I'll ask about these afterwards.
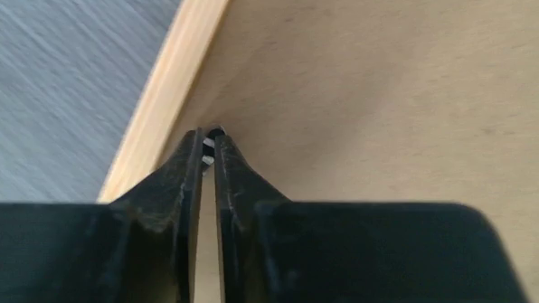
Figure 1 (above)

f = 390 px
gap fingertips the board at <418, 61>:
84 millimeters
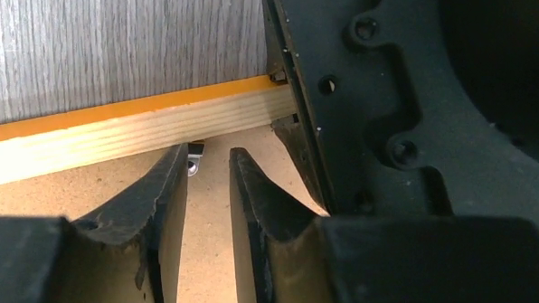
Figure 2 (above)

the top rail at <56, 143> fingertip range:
55 millimeters
